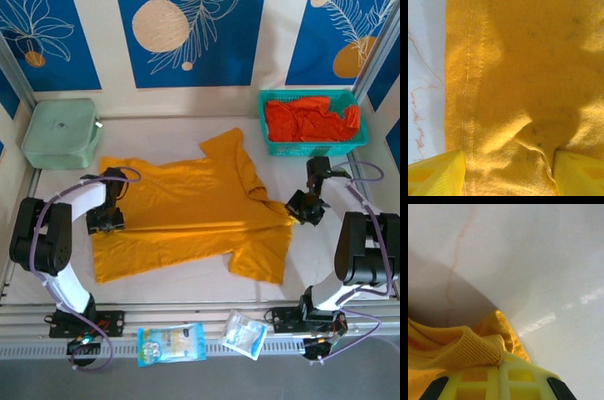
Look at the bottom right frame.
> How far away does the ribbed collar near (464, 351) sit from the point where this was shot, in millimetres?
approx. 73 millimetres
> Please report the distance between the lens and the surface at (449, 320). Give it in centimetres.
approx. 13.5 centimetres
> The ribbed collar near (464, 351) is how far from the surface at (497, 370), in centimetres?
approx. 1.7 centimetres
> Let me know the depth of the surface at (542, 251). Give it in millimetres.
approx. 103 millimetres
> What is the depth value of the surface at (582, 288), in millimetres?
approx. 109 millimetres
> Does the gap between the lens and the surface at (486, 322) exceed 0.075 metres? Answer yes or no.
yes
